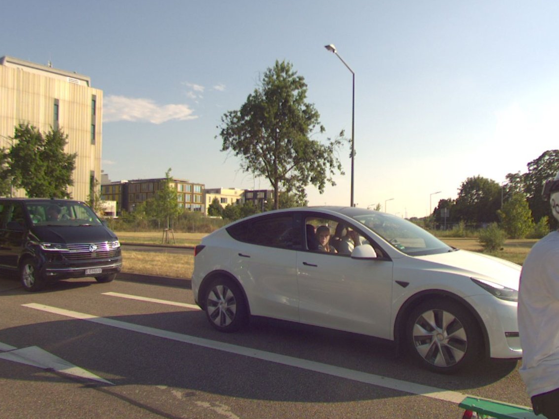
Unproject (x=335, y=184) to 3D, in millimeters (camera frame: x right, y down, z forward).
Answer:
(3304, -1428, 28903)

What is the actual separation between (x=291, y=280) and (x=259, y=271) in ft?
1.68

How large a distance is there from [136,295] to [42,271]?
201 cm

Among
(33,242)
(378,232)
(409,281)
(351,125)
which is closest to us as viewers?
(409,281)

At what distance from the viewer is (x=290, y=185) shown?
31.1 metres

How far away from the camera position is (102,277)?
11254mm

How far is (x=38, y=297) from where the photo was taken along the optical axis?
9568mm

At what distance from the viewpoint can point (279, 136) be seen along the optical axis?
26769 mm

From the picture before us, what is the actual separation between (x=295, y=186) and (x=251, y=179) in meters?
4.25

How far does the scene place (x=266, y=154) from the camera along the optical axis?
31.4 meters

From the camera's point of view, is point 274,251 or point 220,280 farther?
point 220,280

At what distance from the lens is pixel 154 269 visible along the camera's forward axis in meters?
13.0

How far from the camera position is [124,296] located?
950 cm

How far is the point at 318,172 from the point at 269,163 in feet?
11.2

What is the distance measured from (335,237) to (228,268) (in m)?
1.40

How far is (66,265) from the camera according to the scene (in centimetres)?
994

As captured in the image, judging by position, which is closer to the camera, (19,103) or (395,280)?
(395,280)

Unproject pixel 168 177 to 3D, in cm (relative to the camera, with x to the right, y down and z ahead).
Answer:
(-795, -222, 3551)

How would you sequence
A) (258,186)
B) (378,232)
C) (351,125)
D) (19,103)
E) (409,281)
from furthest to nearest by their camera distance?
(19,103) > (258,186) > (351,125) > (378,232) > (409,281)

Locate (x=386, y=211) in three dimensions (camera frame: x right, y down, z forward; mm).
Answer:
(1436, 34, 6516)

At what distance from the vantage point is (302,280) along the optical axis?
5542 mm

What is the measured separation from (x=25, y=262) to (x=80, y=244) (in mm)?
1174

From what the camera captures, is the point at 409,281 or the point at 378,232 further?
the point at 378,232
